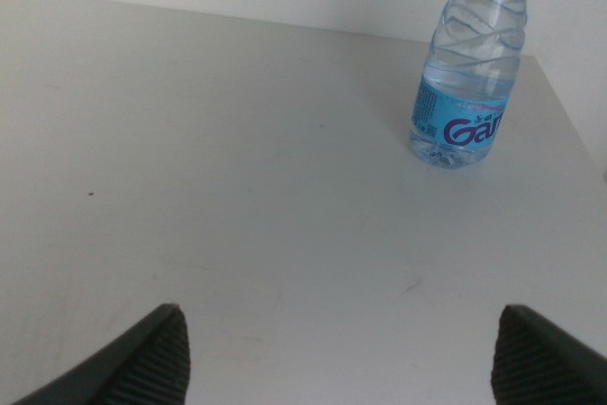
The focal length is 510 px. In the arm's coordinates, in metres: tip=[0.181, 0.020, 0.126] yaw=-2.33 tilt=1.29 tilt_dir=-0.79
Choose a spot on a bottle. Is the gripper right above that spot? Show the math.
Bottle: pixel (479, 37)
Where the gripper would land: below the picture
Error right in the picture ≈ 0.103 m
Error up in the picture ≈ 0.266 m
Picture right, in the arm's axes = (cos(yaw), sin(yaw)) = (cos(-2.33), sin(-2.33)) = (-0.688, -0.725)
Picture up, in the arm's axes = (-sin(yaw), cos(yaw)) = (0.725, -0.688)
Move = error right × picture right + error up × picture up = 0.103 × (-0.688, -0.725) + 0.266 × (0.725, -0.688) = (0.122, -0.258) m
Target = tip + move = (0.181, 0.020) + (0.122, -0.258) = (0.303, -0.238) m
Distance to move = √(0.122² + (-0.258)²) = 0.285 m
Lined up (within 0.02 m)? 0.285 ≥ 0.02, so no
